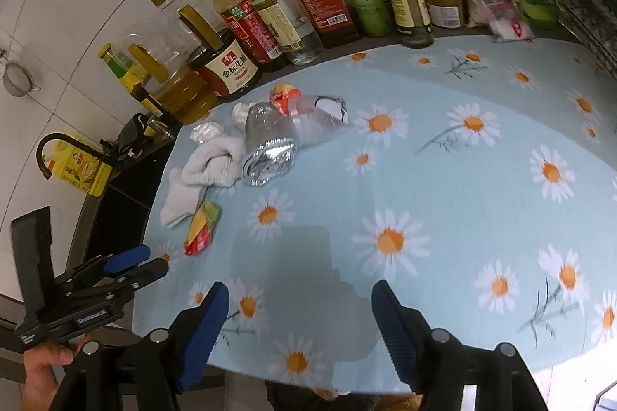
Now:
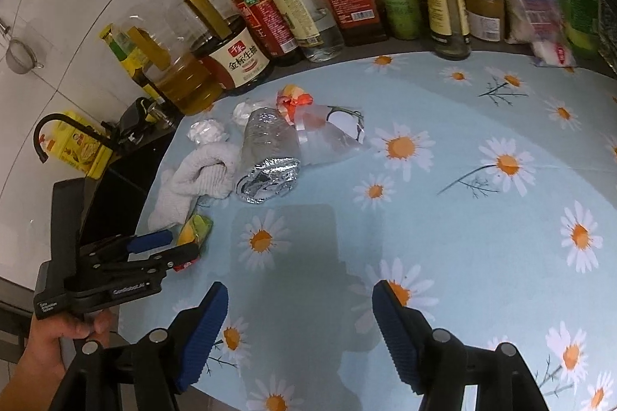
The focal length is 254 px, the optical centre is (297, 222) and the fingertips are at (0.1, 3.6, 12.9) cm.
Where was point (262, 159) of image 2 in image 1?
[264, 141]
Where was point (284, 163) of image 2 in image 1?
[283, 143]
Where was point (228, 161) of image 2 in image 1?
[233, 150]
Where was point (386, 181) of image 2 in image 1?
[370, 150]
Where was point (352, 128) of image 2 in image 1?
[337, 111]
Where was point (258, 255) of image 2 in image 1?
[266, 228]
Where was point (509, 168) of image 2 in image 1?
[475, 126]
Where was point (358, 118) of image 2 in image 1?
[341, 103]
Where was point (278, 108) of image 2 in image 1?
[272, 103]
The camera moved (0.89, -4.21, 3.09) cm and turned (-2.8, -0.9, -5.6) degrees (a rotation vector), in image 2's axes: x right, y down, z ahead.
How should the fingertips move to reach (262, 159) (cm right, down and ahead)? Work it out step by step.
Same point in image 1: (264, 141)
Lens distortion: too large to triangulate
Depth ≈ 20.5 cm
Right of the camera ≈ -2.9 cm
Down from the camera ≈ -5.3 cm
Offset = (right, down, depth) − fingertips = (-2.9, -5.3, 20.5) − (0.1, 3.6, 12.9) = (-3.0, -8.9, 7.6) cm
Is that point where the fingertips would close? no
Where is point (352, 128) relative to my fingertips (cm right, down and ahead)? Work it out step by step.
Same point in image 1: (337, 111)
Lens distortion: too large to triangulate
Depth ≈ 21.9 cm
Right of the camera ≈ 5.0 cm
Down from the camera ≈ -8.7 cm
Offset = (right, down, depth) − fingertips = (5.0, -8.7, 21.9) − (0.1, 3.6, 12.9) = (4.9, -12.3, 9.0) cm
Is that point where the fingertips would close? no
